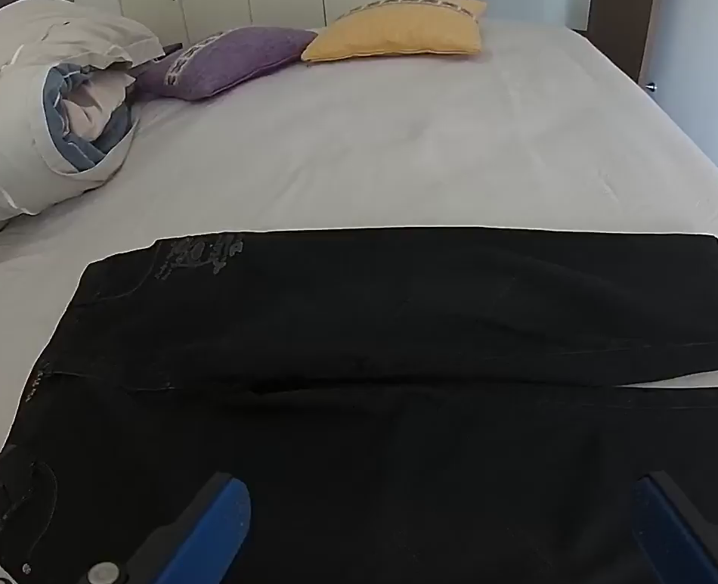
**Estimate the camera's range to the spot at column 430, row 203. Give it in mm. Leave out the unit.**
582

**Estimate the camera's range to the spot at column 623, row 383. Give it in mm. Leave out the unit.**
316

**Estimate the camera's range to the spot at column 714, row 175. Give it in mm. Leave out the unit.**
580

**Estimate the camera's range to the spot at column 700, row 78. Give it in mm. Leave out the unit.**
1490

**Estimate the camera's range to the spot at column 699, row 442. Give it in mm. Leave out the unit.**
270

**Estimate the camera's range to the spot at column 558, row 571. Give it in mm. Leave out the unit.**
226

